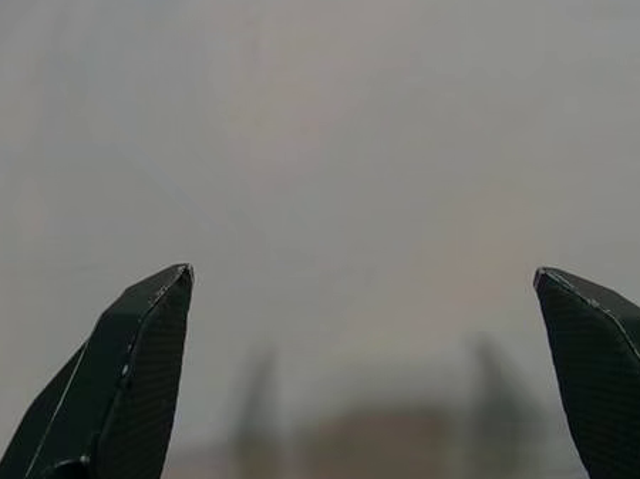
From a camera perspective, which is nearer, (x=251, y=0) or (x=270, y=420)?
(x=270, y=420)

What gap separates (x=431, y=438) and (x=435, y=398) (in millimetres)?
13

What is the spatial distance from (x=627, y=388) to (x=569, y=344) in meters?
0.019

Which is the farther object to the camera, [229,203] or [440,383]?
[229,203]

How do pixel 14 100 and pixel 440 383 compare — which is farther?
pixel 14 100

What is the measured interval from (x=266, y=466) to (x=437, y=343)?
0.244 ft

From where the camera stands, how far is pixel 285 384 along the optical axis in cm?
20.1

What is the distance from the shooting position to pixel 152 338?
0.280 feet

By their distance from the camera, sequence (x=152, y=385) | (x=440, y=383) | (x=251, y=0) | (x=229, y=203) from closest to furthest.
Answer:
1. (x=152, y=385)
2. (x=440, y=383)
3. (x=229, y=203)
4. (x=251, y=0)

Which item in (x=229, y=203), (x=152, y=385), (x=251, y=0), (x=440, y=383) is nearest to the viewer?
(x=152, y=385)

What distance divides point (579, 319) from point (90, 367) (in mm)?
74

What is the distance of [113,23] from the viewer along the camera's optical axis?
0.330 meters

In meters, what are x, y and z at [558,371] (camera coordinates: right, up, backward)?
(0.043, -0.024, -0.106)

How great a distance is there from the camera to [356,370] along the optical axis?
19.3 cm

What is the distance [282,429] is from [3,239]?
0.180 metres

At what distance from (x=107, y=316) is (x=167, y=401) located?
0.018 metres

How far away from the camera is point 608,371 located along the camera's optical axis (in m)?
0.084

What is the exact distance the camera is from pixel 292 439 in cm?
20.0

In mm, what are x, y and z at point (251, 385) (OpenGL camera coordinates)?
(-24, -51, -205)

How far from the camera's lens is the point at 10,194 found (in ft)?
0.982

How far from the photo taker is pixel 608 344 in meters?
0.084

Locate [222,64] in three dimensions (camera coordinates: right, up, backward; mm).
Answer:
(-48, 87, -281)

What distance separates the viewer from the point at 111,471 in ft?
0.232
